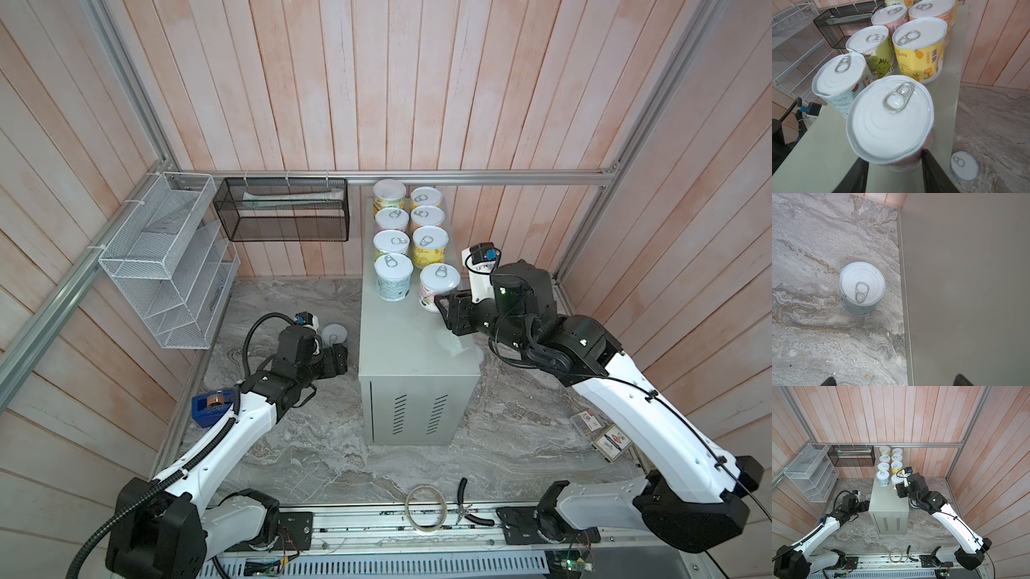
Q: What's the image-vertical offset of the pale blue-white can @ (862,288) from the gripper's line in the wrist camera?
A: Roughly 14 mm up.
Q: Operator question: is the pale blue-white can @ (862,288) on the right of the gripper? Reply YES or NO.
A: NO
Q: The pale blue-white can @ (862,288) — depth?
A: 219 mm.
